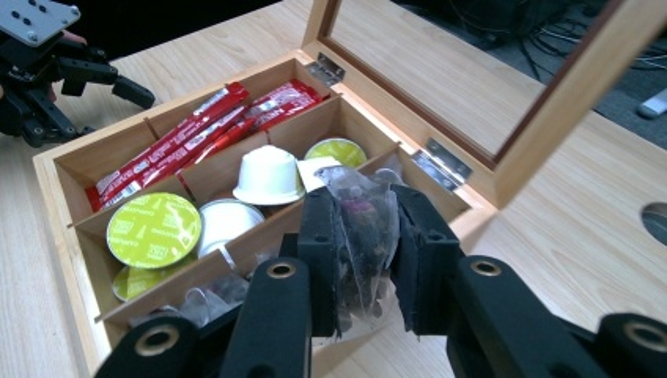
[INFO] the metal hinge at pixel [438, 163] aperture needed: 2 cm
[INFO] the cup at pixel [269, 185] z distance from camera: 24 cm
[INFO] the metal hinge at pixel [438, 163] overall length: 4 cm
